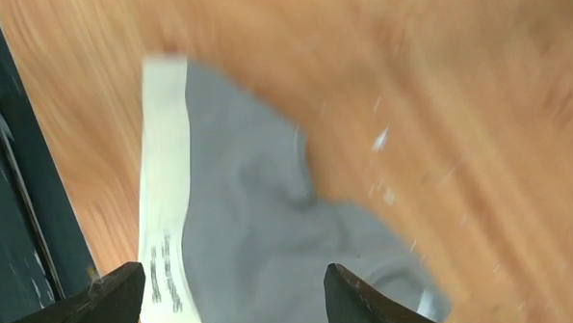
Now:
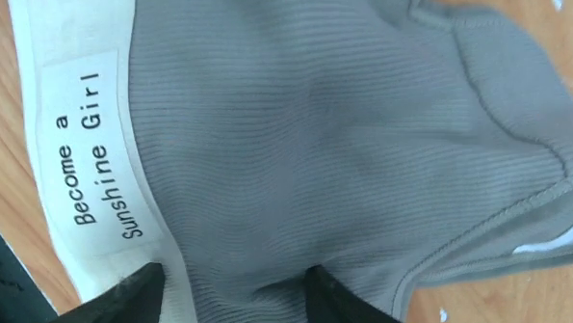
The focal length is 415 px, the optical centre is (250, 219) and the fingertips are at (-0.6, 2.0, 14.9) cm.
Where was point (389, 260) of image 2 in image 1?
out of view
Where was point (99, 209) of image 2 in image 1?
[164, 295]
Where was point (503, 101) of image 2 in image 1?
[358, 244]
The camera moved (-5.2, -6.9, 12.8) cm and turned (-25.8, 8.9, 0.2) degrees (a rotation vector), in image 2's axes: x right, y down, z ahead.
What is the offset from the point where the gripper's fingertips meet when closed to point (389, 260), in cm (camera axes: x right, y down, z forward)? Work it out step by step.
Same point in image 1: out of view, so can't triangulate
Depth by eye: about 14.6 cm
Right of the camera = (x - centre x) * depth / focal length = (389 - 250) * 14.6 / 415 = 4.9 cm
Down from the camera = (y - centre y) * depth / focal length = (260 - 219) * 14.6 / 415 = 1.4 cm
Offset = (right, down, depth) - fingertips = (4.9, 1.4, 14.6) - (-0.6, 2.0, 14.9) = (5.5, -0.6, -0.3) cm
Would the fingertips close on that exact spot? no
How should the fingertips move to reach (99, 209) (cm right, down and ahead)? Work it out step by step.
Same point in image 1: (164, 295)
Lens distortion: small
Corrected for the turn = (164, 295) rotated by (25.8, -8.9, -0.2) degrees = (90, 104)
Disparity in y = 104 - 209 = -105 px
Pixels from centre = 104 - 219 = -115 px
Depth = (focal length * move down - pixels from centre * move ahead) / disparity = (415 * (-6.9) - (-115) * 12.8) / (-105) = (-2863.5 - (-1472)) / (-105) = -1391.5 / (-105) = 13.3 cm
Right of the camera = (x - centre x) * depth / focal length = (99 - 250) * 13.3 / 415 = -4.8 cm
Down from the camera = (y - centre y) * depth / focal length = (209 - 219) * 13.3 / 415 = -0.3 cm
Offset = (right, down, depth) - fingertips = (-4.8, -0.3, 13.3) - (-0.6, 2.0, 14.9) = (-4.2, -2.3, -1.6) cm
Would the fingertips close on that exact spot? no
